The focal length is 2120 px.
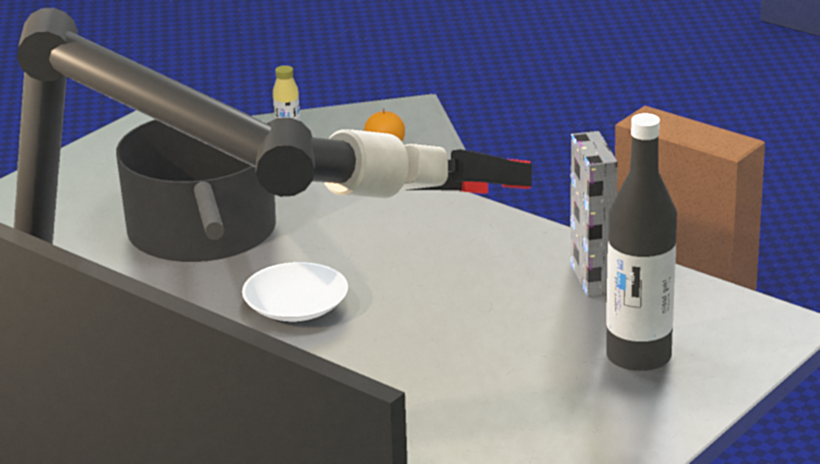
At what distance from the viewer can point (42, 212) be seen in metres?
2.100

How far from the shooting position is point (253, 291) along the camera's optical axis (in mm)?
2575

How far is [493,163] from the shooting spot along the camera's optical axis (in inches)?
80.47

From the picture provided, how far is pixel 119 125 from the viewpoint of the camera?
3.022 m

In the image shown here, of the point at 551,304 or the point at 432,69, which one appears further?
the point at 432,69

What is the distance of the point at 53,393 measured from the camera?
2.072 metres

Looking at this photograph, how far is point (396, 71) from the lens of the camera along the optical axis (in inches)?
198.95

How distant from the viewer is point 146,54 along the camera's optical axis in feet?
16.987

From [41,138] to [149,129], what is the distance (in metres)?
0.710

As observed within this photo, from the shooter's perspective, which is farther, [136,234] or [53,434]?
[136,234]

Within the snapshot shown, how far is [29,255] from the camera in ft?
6.571

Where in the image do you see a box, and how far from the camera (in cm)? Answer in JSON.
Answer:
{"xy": [591, 209], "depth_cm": 251.2}

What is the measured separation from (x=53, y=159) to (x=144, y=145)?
694mm

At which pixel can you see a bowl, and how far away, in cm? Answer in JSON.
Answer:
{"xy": [295, 291], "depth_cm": 259.5}

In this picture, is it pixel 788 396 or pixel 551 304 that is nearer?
pixel 551 304

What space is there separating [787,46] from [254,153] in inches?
133.64

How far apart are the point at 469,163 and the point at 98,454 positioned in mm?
460

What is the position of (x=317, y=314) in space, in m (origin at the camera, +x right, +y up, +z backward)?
(-0.109, -0.098, -2.515)

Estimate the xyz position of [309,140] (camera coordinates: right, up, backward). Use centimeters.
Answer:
(-9.0, 8.2, -191.0)
